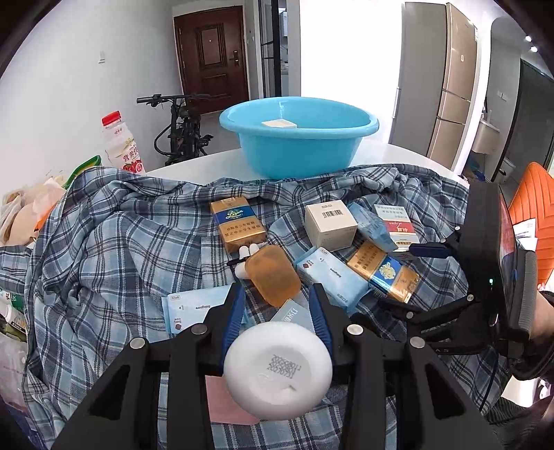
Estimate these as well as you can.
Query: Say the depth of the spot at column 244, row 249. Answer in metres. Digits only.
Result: 0.253
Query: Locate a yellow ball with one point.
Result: No yellow ball in this image
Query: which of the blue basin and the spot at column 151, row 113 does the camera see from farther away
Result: spot at column 151, row 113
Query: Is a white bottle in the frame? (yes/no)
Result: Yes
